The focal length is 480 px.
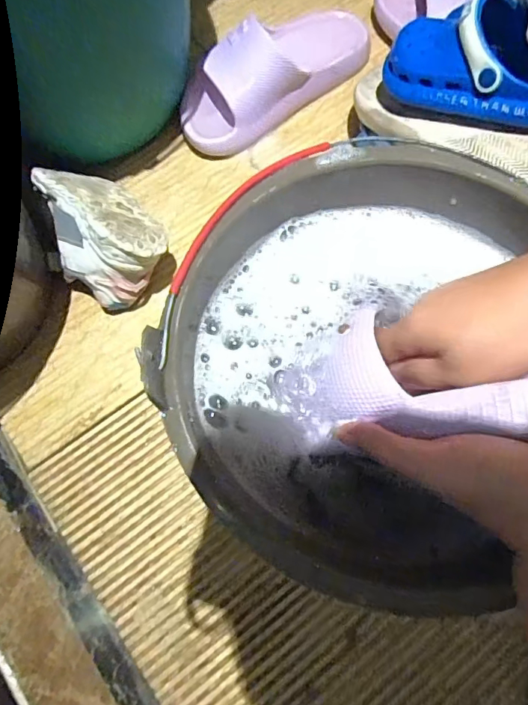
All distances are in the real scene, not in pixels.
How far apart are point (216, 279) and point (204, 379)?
0.079 metres

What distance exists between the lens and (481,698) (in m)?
0.367

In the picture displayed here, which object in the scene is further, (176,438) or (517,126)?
(517,126)

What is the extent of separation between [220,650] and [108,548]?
0.123m

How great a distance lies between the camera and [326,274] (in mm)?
333

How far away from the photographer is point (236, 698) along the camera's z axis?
36.7 cm

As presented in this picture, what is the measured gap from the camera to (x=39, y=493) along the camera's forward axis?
16.51 inches

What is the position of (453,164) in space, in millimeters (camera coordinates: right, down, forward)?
(124, -123, 311)

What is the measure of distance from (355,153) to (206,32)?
0.398 metres

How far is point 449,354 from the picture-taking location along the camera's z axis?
0.266 metres

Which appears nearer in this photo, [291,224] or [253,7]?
[291,224]

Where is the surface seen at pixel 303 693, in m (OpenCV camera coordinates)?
(0.030, 0.264, 0.369)

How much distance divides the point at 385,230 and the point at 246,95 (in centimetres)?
24.5

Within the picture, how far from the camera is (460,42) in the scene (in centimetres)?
37.5

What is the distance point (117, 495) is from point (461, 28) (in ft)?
1.547

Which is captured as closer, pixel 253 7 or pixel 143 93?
pixel 143 93

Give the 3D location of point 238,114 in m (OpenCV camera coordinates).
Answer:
(-0.027, -0.247, 0.496)

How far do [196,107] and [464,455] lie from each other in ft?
1.499

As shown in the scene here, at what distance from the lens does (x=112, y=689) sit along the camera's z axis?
15.22 inches

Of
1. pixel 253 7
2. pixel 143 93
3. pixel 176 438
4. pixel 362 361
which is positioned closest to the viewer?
pixel 176 438

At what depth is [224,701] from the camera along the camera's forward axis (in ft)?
1.202

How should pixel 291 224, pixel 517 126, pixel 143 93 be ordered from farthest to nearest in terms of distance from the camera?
pixel 143 93 → pixel 517 126 → pixel 291 224

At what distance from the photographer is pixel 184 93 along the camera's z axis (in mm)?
523
